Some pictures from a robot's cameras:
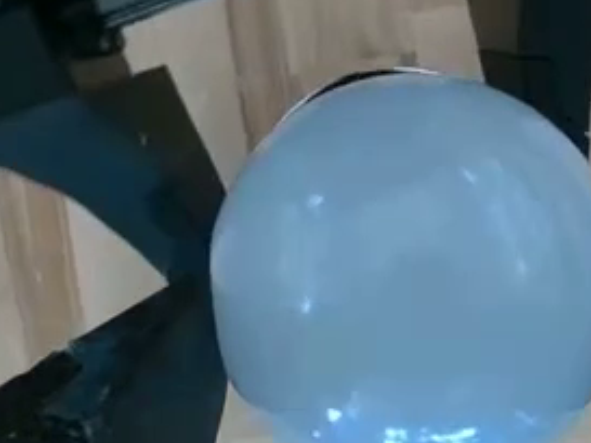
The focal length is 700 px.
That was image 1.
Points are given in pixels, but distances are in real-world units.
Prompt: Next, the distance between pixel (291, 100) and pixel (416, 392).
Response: ~155 mm

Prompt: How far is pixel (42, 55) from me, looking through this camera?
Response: ~99 mm

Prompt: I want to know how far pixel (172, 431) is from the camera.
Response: ~82 mm

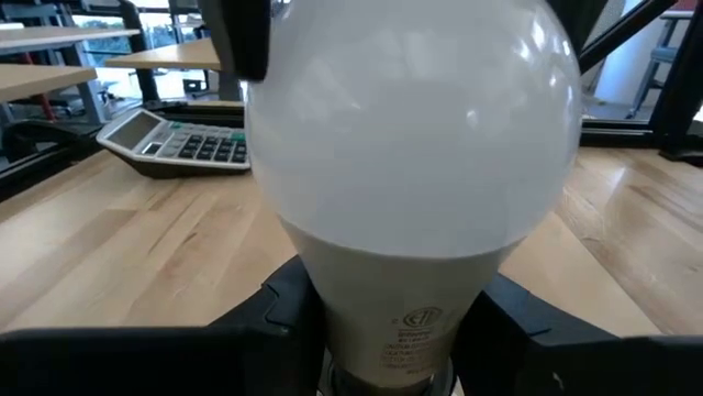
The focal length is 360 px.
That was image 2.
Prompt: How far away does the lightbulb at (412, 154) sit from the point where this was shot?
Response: ~50 mm

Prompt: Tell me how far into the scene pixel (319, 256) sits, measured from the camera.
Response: ~61 mm

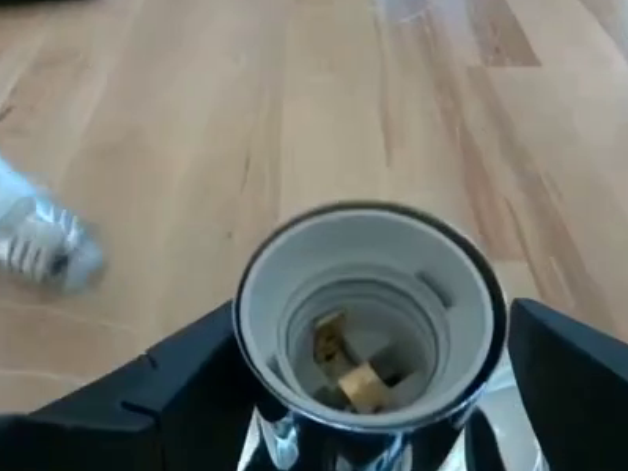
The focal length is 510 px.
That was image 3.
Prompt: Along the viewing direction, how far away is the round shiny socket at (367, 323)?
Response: ~106 mm

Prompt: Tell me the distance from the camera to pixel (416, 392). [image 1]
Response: ~86 mm

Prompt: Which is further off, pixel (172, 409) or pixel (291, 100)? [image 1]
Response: pixel (291, 100)

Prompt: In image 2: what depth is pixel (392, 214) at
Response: ~52 mm

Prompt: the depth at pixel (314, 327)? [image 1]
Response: ~88 mm

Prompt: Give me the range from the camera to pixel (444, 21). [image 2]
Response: ~50 mm

